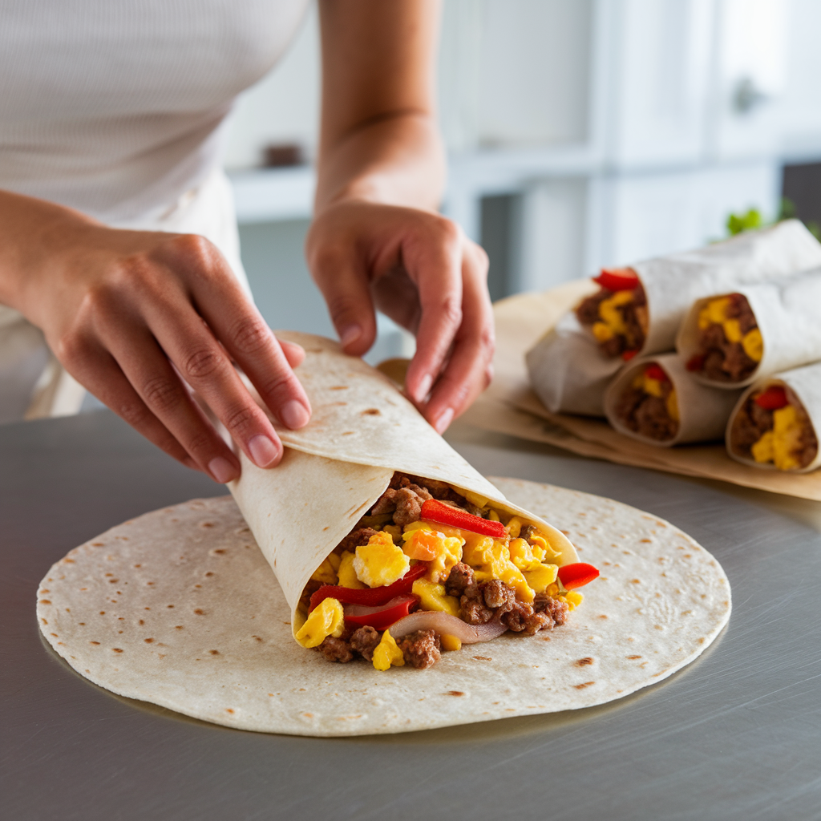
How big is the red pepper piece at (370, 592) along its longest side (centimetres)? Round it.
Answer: About 5 centimeters.
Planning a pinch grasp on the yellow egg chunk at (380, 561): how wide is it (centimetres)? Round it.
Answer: About 2 centimeters.
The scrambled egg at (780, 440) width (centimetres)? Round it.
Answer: About 2 centimeters.
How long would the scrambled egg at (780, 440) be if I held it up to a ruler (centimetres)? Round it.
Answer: About 3 centimeters.
